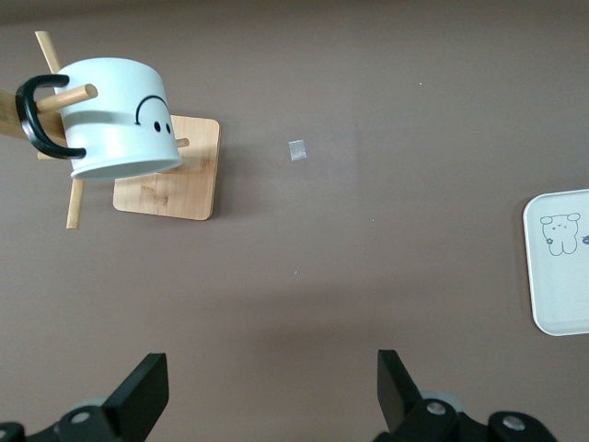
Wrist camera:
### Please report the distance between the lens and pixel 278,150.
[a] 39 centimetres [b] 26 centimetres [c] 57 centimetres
c

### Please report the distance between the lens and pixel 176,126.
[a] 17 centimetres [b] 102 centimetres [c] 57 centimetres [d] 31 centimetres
c

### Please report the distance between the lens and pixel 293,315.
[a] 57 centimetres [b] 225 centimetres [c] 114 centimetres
a

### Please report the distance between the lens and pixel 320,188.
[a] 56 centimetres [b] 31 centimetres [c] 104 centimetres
a

